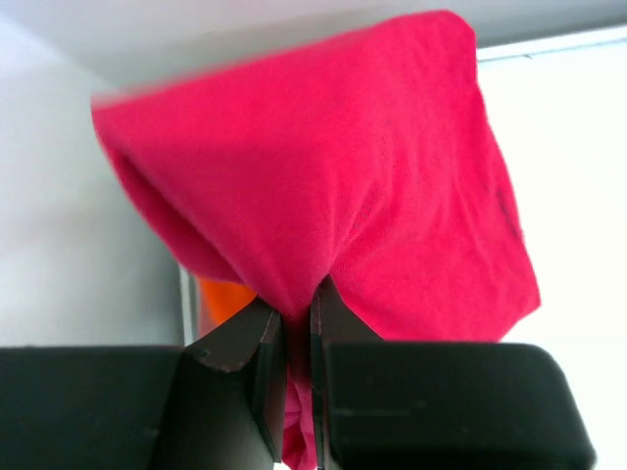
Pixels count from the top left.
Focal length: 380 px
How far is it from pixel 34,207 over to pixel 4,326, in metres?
0.09 metres
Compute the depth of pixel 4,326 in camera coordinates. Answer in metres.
0.27 metres
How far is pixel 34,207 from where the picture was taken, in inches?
12 inches
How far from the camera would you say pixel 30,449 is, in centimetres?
3 centimetres
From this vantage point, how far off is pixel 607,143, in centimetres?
31 centimetres
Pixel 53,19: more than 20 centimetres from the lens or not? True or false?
True
